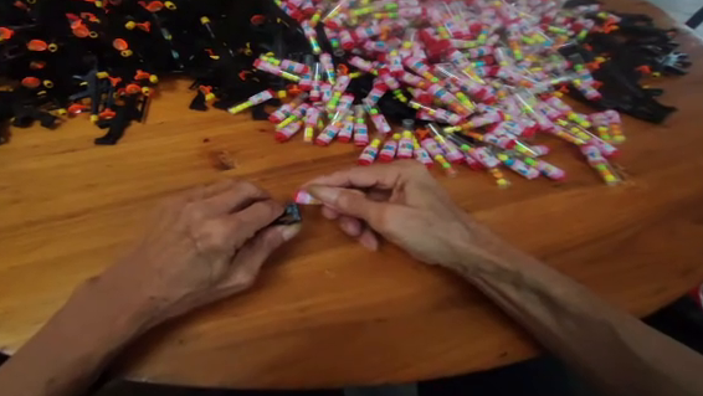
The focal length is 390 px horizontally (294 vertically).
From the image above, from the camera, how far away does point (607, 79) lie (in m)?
0.48

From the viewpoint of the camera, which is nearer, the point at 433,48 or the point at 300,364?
the point at 300,364

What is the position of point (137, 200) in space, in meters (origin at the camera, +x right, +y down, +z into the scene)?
(-0.187, 0.005, 0.323)

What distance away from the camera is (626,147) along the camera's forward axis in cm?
43.7

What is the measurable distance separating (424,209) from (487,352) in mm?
131

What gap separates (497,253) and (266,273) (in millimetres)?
160

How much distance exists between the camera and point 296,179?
1.168 feet

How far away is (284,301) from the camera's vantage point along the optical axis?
0.30 m

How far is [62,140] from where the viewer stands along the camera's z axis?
348 mm

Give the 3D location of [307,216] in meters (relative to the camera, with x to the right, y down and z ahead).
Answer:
(-0.038, 0.020, 0.339)

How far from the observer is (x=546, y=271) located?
276 millimetres

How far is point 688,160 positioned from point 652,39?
31.3cm

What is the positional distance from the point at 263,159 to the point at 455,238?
192 mm

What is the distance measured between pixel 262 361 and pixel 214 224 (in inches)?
4.85

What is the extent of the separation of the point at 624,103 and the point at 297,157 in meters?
0.38

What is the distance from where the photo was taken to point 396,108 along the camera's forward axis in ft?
1.32

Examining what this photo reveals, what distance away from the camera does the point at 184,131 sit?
374 millimetres

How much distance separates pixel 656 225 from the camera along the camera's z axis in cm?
38.1

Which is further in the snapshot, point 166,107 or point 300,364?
point 166,107

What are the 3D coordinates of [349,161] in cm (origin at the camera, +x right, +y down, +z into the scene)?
(-0.3, -4.6, 37.4)

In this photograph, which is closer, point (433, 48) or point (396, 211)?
point (396, 211)
